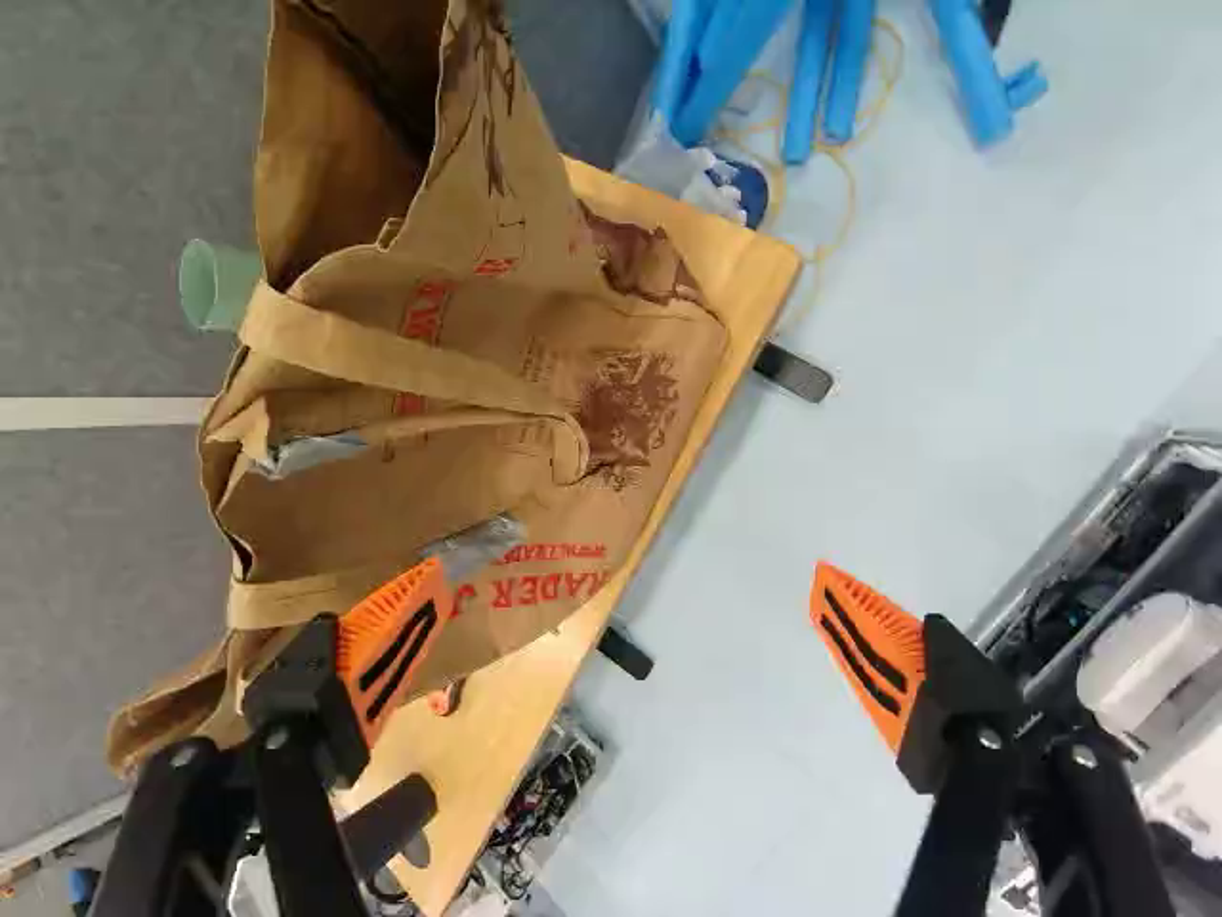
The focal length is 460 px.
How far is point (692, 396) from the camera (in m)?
0.375
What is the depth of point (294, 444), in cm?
16.8
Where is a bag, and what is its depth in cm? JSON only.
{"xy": [430, 234], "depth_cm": 13.6}
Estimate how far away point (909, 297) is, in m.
0.907
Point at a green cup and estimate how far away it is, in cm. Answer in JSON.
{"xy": [218, 276], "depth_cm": 43.5}
